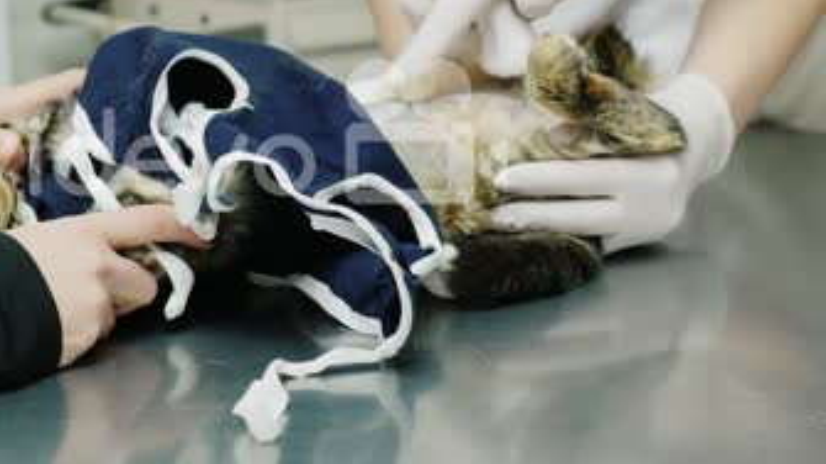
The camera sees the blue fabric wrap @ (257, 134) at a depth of 1295 millimeters.
